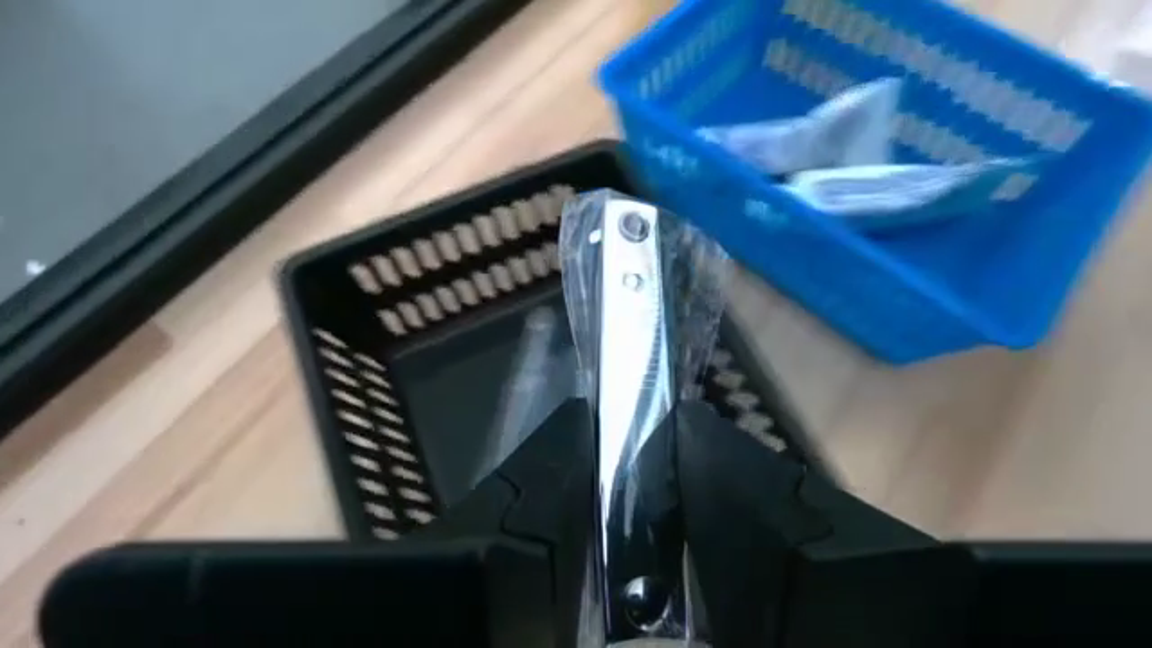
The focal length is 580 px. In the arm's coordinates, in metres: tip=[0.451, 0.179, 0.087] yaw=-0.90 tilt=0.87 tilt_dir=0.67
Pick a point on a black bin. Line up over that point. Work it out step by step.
Black bin: pixel (387, 315)
Where the gripper would land: (635, 431)
Gap right in the picture ≈ -0.077 m
Gap up in the picture ≈ 0.066 m
Picture right, in the arm's axes = (cos(yaw), sin(yaw)) = (cos(-0.90), sin(-0.90)) = (0.622, -0.783)
Picture up, in the arm's axes = (-sin(yaw), cos(yaw)) = (0.783, 0.622)
Move = gap right × picture right + gap up × picture up = -0.077 × (0.622, -0.783) + 0.066 × (0.783, 0.622) = (0.004, 0.101) m
Goal = tip + move = (0.451, 0.179) + (0.004, 0.101) = (0.455, 0.280) m
Distance to move = √(0.004² + 0.101²) = 0.101 m
Lined up already (within 0.02 m)? 0.101 ≥ 0.02, so no
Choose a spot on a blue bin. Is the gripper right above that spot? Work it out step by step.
Blue bin: pixel (864, 216)
Where the gripper would land: (635, 431)
Gap right in the picture ≈ 0.092 m
Gap up in the picture ≈ 0.101 m
Picture right, in the arm's axes = (cos(yaw), sin(yaw)) = (cos(-0.90), sin(-0.90)) = (0.622, -0.783)
Picture up, in the arm's axes = (-sin(yaw), cos(yaw)) = (0.783, 0.622)
Move = gap right × picture right + gap up × picture up = 0.092 × (0.622, -0.783) + 0.101 × (0.783, 0.622) = (0.136, -0.009) m
Goal = tip + move = (0.451, 0.179) + (0.136, -0.009) = (0.587, 0.170) m
Distance to move = √(0.136² + (-0.009)²) = 0.136 m
Lined up (within 0.02 m)? 0.136 ≥ 0.02, so no
